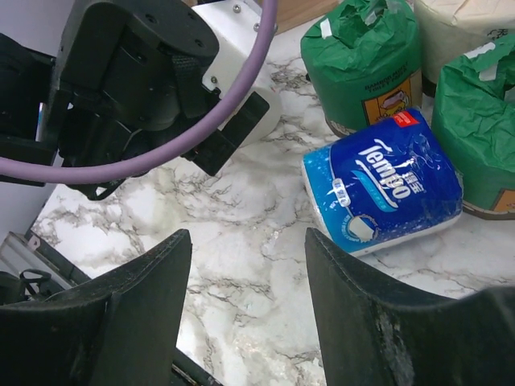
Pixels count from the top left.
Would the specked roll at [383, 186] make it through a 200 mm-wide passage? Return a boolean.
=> True
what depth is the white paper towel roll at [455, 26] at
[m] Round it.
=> 0.26 m
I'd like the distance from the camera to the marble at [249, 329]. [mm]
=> 356 mm
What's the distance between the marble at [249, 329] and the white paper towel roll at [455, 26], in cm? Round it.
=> 36 cm
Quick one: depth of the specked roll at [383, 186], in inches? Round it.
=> 10 in
